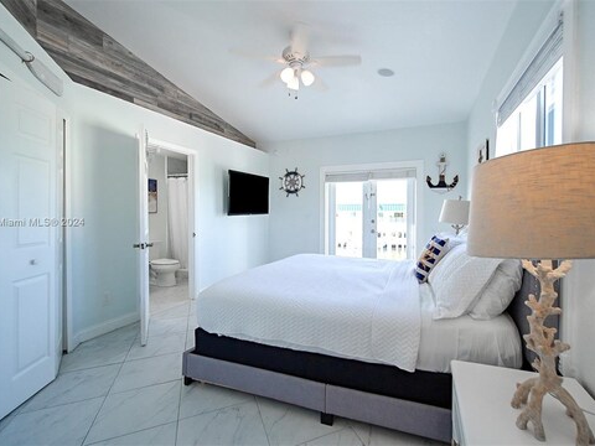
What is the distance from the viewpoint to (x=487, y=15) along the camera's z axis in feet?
6.87

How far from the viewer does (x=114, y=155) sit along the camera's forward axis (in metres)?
3.12

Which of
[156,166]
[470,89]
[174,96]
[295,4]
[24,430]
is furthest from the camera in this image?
[156,166]

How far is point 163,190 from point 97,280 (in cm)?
282

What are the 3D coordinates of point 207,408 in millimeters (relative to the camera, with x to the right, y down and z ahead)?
(-534, 1131, 1824)

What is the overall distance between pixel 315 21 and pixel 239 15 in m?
0.69

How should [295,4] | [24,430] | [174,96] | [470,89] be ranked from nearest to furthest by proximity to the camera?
[24,430]
[295,4]
[470,89]
[174,96]

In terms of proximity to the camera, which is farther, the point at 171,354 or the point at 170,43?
the point at 170,43

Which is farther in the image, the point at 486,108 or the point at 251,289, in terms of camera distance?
the point at 486,108

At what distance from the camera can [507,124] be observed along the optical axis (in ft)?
6.82

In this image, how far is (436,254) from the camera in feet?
6.62

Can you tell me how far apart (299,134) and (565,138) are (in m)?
4.24

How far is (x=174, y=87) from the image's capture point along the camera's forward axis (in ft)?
13.1

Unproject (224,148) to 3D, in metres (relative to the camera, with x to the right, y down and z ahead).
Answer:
(-1.05, -1.12, 4.44)

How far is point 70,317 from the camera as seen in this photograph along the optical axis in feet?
8.71

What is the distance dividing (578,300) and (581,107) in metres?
0.71

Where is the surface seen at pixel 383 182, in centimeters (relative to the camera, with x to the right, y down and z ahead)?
(145, -67, 467)

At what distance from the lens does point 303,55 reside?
8.67ft

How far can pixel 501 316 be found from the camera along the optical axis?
1.40m

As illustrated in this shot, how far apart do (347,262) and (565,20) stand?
7.43 feet

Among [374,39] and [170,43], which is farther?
[170,43]

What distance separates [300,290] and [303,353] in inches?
15.2

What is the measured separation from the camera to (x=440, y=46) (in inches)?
100
